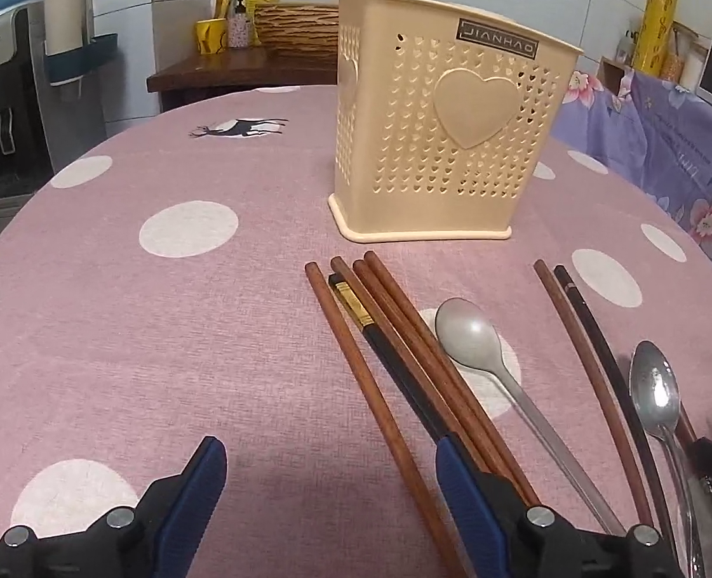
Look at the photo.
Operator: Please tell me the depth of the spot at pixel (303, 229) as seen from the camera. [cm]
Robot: 25.4 cm
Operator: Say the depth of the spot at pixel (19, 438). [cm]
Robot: 12.1 cm
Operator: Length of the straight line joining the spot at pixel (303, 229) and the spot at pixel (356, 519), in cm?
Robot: 18.2 cm
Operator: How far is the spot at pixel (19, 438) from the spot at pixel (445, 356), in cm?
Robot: 21.2 cm
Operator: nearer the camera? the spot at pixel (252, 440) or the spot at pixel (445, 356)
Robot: The spot at pixel (252, 440)
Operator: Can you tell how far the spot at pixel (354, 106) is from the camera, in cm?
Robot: 20.1 cm
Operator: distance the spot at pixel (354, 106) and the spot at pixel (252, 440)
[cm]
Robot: 17.7 cm
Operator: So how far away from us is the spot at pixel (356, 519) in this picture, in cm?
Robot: 12.5 cm
